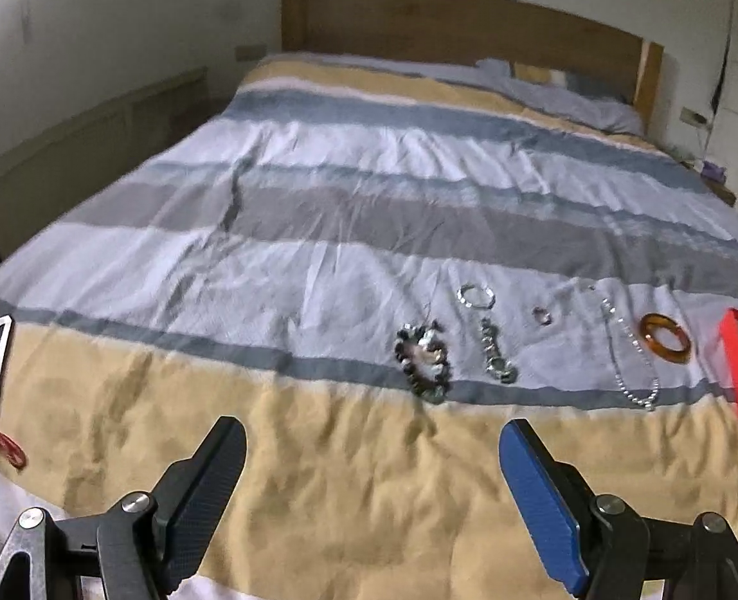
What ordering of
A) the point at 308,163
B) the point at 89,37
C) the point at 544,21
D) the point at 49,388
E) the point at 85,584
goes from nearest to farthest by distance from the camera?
the point at 85,584, the point at 49,388, the point at 308,163, the point at 89,37, the point at 544,21

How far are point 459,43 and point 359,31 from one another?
0.456 meters

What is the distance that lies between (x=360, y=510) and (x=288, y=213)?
1.351ft

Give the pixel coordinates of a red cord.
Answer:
(9,449)

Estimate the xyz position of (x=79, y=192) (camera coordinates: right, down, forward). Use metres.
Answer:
(-1.040, -0.399, 1.111)

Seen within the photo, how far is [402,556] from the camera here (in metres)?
0.213

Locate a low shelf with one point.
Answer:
(43, 163)

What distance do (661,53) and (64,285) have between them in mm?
2335

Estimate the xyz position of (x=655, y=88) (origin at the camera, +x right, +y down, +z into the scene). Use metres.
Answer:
(1.410, -1.072, 1.374)

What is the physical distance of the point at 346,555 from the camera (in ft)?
0.695

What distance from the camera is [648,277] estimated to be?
18.40 inches

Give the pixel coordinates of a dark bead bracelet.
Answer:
(423, 363)

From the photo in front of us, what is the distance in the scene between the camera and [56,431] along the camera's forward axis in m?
0.248

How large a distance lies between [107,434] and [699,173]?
7.648 ft

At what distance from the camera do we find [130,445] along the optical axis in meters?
0.255

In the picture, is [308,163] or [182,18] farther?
[182,18]

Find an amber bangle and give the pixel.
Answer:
[666, 344]

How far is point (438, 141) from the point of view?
0.870 meters

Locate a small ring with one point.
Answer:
(541, 317)

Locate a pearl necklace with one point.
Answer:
(631,368)

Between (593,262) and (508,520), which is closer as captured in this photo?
(508,520)

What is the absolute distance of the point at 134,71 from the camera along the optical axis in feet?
4.036

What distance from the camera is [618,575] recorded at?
0.154 feet
